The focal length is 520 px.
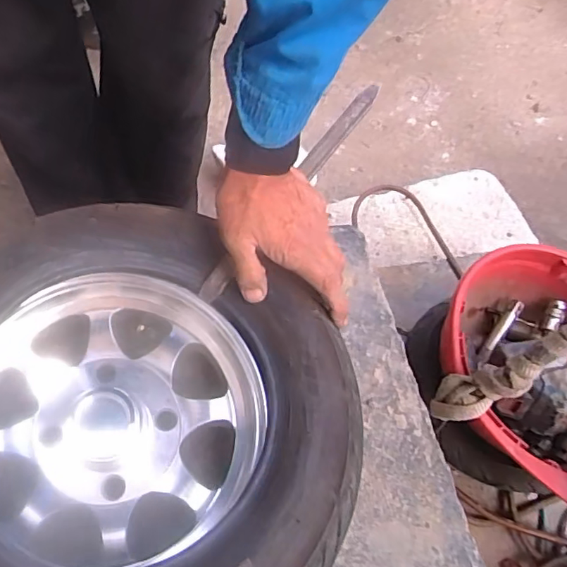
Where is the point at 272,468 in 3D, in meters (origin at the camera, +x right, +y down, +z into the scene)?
(-0.010, 0.142, 0.397)

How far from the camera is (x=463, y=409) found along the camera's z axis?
52.6 centimetres

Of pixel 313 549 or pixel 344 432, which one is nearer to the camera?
pixel 313 549

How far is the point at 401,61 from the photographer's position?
1364mm

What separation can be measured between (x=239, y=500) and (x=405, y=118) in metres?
1.108

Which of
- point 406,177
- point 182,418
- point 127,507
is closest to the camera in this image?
point 127,507

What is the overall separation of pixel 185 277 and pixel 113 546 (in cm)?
23.6

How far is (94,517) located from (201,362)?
0.179 m

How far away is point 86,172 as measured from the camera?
2.602 feet

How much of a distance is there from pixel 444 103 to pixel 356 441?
1.115 meters

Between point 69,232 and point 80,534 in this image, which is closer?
point 80,534

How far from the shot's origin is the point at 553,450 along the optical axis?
1.986ft

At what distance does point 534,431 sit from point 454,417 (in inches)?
3.83

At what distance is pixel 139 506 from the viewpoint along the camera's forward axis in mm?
411

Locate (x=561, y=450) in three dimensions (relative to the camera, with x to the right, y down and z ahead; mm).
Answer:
(293, 180, 593)

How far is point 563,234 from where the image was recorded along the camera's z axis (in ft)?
3.743

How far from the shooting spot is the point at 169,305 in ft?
1.600

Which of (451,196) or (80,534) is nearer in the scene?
(80,534)

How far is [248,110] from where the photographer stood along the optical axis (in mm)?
418

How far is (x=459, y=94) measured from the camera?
1.354 m

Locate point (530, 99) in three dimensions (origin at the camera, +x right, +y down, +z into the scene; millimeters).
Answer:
(583, -440, 1353)

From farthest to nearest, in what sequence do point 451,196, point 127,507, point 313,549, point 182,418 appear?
point 451,196
point 182,418
point 127,507
point 313,549

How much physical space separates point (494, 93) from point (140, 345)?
122.5 cm
